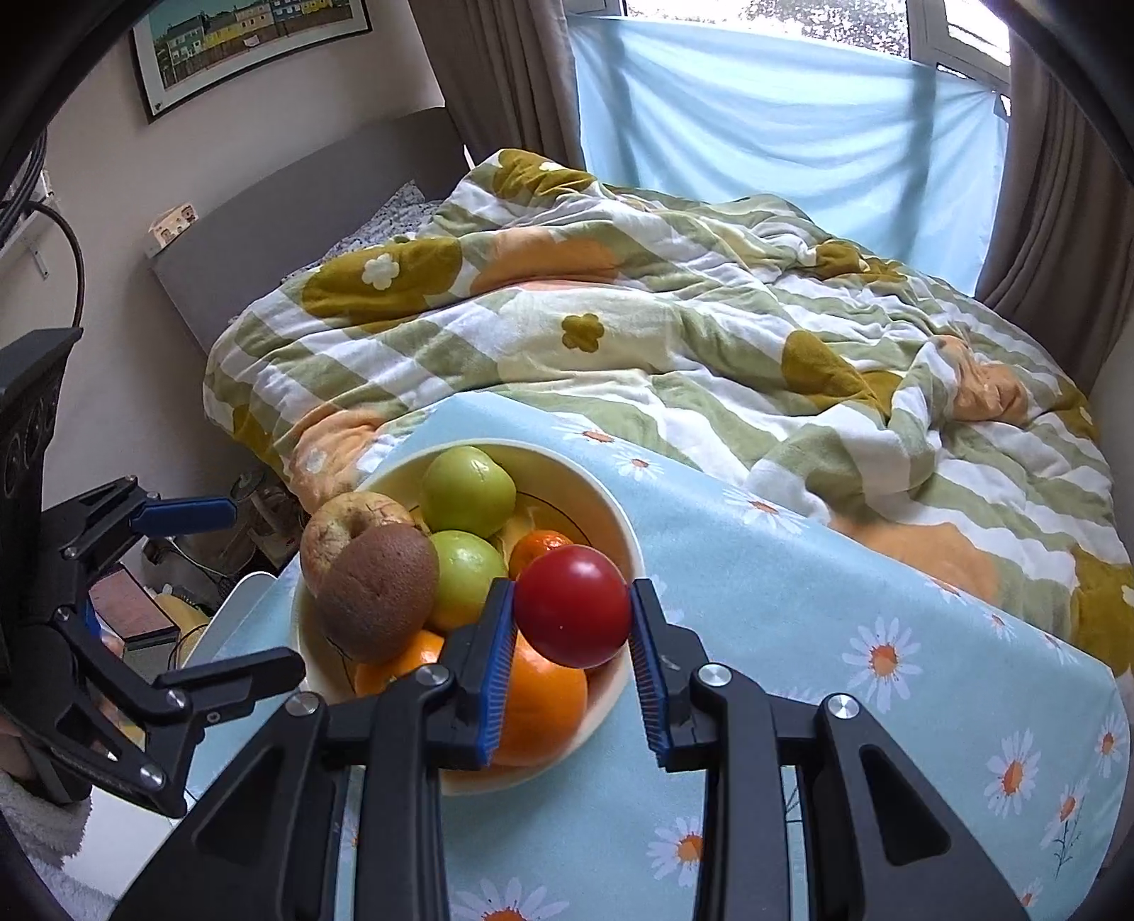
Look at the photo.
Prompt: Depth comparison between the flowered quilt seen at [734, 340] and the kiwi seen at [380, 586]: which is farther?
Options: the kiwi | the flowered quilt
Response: the flowered quilt

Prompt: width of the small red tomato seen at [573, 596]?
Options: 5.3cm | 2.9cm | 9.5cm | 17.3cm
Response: 2.9cm

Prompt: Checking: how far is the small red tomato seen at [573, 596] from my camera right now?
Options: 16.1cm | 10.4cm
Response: 10.4cm

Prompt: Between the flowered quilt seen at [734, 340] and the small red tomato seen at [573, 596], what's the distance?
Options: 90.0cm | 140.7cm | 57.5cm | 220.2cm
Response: 57.5cm

